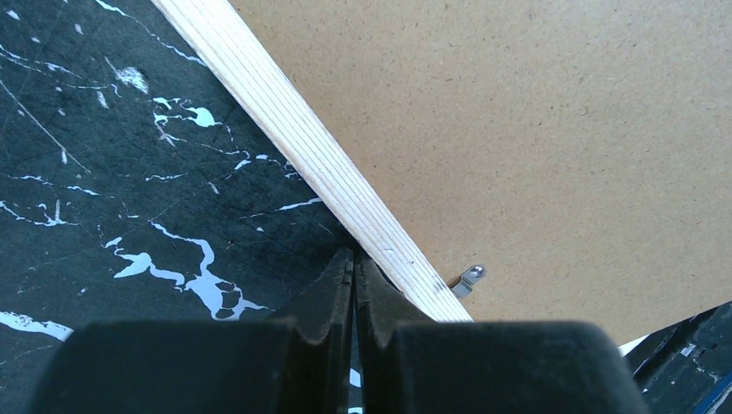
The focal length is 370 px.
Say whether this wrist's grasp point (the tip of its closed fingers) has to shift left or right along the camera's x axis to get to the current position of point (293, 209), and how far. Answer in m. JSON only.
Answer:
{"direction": "left", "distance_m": 0.022}

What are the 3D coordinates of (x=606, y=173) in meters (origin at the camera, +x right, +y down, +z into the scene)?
(0.109, -0.016, 0.163)

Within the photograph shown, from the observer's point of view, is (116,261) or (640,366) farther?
(640,366)

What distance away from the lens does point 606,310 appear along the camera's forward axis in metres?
0.196

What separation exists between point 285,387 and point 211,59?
0.103 meters

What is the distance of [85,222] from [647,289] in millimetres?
261

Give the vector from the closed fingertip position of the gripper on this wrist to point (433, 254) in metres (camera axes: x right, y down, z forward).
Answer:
(0.033, 0.000, 0.003)

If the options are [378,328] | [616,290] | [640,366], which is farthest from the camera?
[640,366]

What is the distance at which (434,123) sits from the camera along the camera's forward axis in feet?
0.444

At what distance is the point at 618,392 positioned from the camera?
0.098 ft

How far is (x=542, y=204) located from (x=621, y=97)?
5.3 cm

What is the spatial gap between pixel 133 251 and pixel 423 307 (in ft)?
0.354

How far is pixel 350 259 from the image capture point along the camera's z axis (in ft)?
0.430

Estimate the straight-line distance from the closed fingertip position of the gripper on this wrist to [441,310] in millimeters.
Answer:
43

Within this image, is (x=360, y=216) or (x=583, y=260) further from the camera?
(x=583, y=260)

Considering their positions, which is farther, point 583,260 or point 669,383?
point 669,383

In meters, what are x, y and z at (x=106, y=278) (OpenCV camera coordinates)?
(-0.087, 0.023, 0.128)

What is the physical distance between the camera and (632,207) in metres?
0.175

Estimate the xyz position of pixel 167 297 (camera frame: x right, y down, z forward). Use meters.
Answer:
(-0.070, 0.032, 0.136)

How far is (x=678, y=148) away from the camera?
0.168 metres

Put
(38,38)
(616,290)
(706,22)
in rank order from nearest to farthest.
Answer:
(38,38)
(706,22)
(616,290)

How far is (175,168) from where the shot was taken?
0.403ft

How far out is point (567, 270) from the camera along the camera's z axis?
0.178m

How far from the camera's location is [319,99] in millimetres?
121

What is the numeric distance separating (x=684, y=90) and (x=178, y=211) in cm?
20.9

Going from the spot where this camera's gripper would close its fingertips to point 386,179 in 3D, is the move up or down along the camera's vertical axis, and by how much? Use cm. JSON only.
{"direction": "up", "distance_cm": 2.9}

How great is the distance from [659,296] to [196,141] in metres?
0.244
